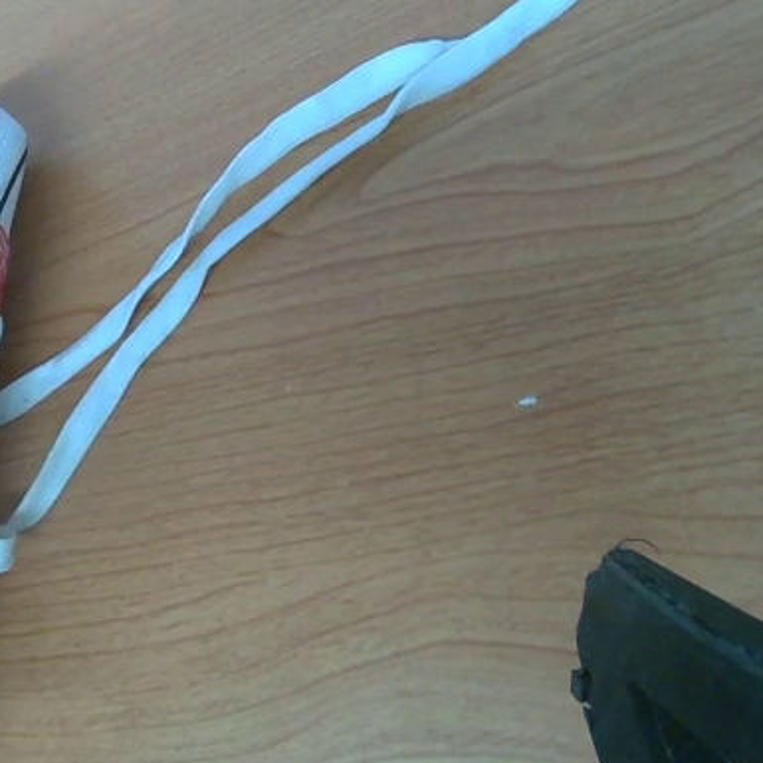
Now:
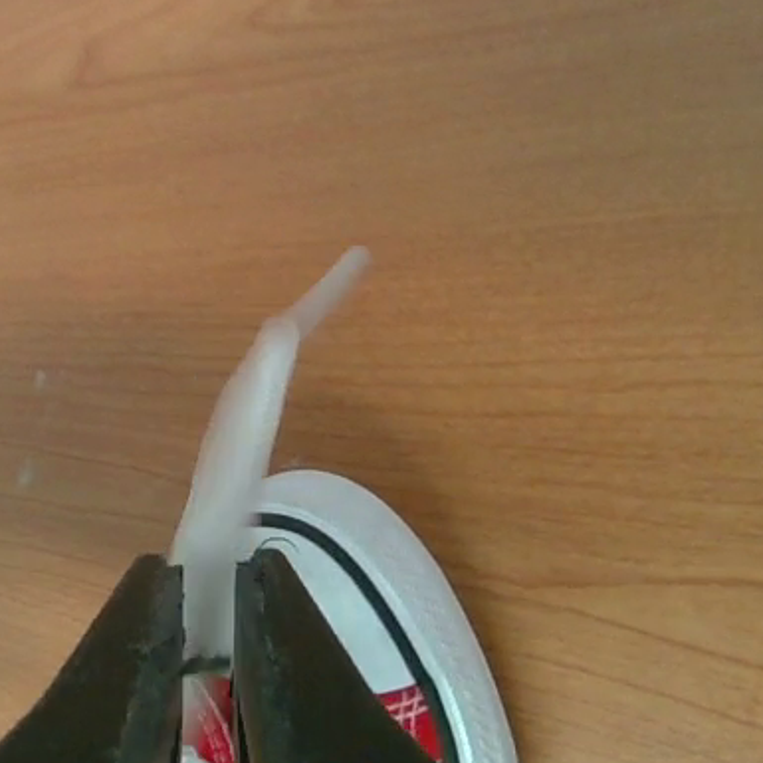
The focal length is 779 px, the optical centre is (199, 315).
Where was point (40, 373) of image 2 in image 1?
out of view
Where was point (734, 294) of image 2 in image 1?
out of view
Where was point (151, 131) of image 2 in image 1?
out of view
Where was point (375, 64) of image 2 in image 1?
out of view
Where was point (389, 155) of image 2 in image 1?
out of view
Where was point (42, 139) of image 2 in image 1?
out of view
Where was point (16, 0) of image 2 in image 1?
out of view
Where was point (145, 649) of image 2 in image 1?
on the gripper
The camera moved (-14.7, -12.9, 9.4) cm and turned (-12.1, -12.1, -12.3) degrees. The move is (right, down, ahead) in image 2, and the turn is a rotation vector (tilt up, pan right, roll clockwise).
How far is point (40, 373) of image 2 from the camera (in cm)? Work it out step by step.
Same point in image 1: out of view, so can't triangulate
Estimated depth ≈ 32.1 cm
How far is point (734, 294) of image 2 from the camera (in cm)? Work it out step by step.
Same point in image 1: out of view, so can't triangulate
Estimated depth ≈ 18.7 cm
